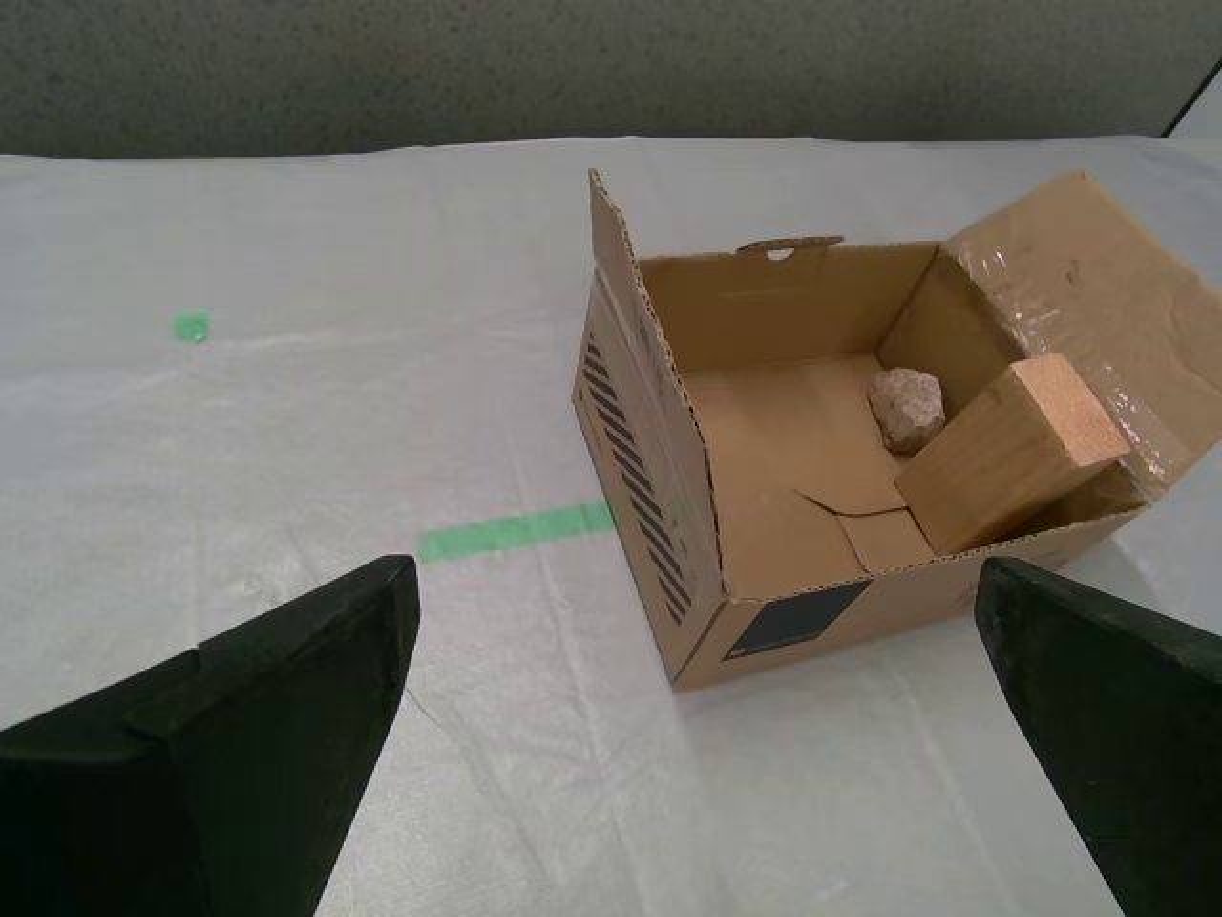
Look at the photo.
The rock at (905, 396) lies at a distance from the wooden block at (1037, 434) of about 12.4 centimetres.
The breadth of the wooden block at (1037, 434) is about 6.4 centimetres.
At full length, the wooden block at (1037, 434) measures close to 12.3 centimetres.
Looking at the wooden block at (1037, 434) and the rock at (905, 396), the one further back is the rock.
